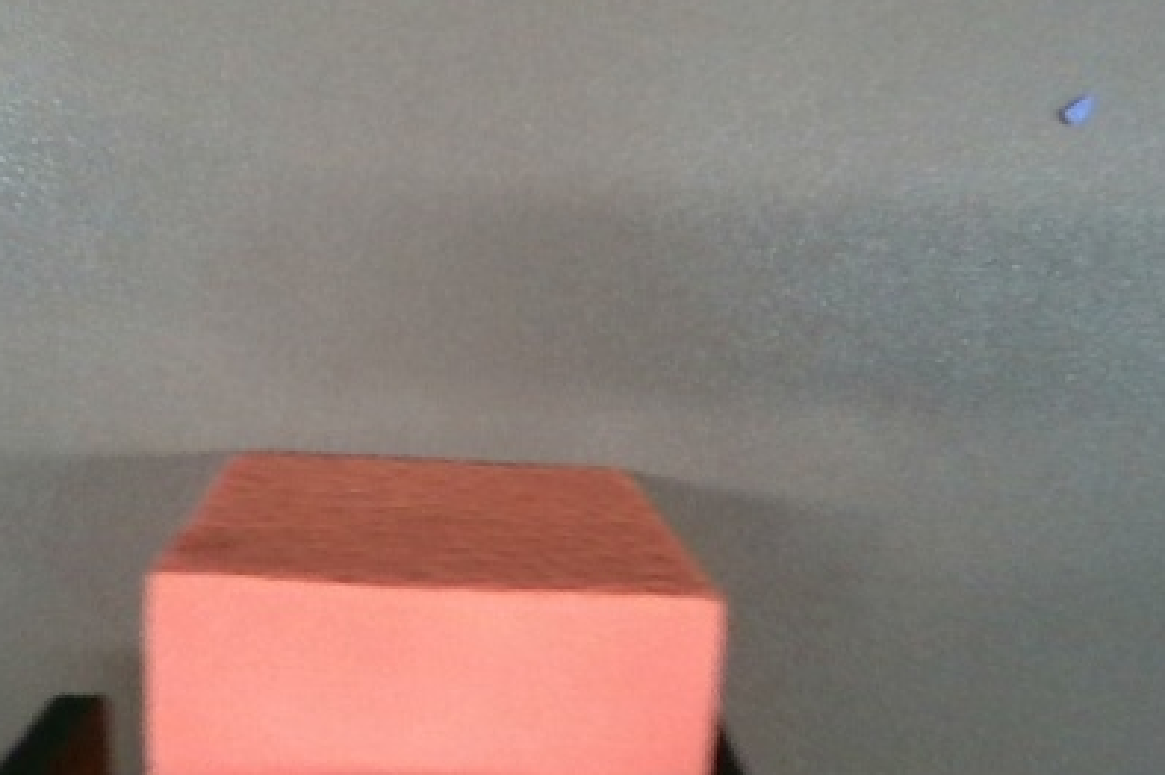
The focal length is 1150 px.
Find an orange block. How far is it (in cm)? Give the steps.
Location: (435, 676)
Edge pixels: (145, 748), (712, 748)
Apparent span = 712 - 145 = 567 px
Actual span ≈ 6.0 cm
Depth = focal length * actual span / apparent span = 1150 * 6.0 / 567 = 12.2 cm
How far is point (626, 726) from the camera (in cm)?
12.1
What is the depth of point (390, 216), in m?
0.174
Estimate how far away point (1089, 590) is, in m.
0.183
